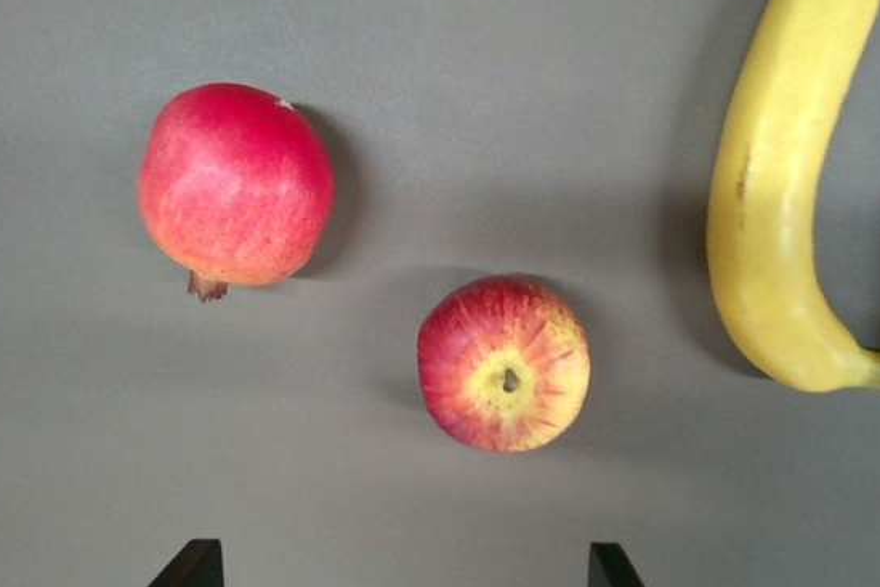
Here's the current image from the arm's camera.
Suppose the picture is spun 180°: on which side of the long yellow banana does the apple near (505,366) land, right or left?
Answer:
Right
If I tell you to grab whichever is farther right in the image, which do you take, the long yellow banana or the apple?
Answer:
The long yellow banana
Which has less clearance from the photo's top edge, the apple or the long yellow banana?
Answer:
The long yellow banana
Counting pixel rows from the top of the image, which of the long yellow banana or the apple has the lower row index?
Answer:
The long yellow banana
